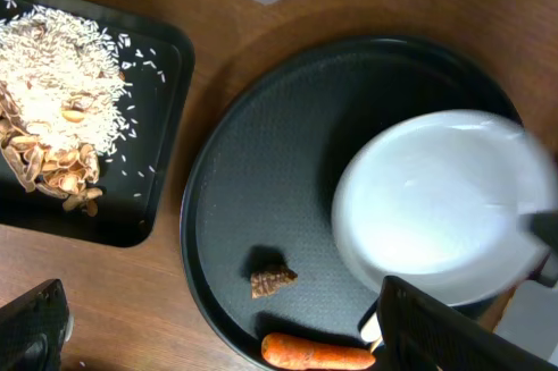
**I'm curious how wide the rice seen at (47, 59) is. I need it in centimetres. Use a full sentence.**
From the image, the width of the rice seen at (47, 59) is estimated at 9 cm.

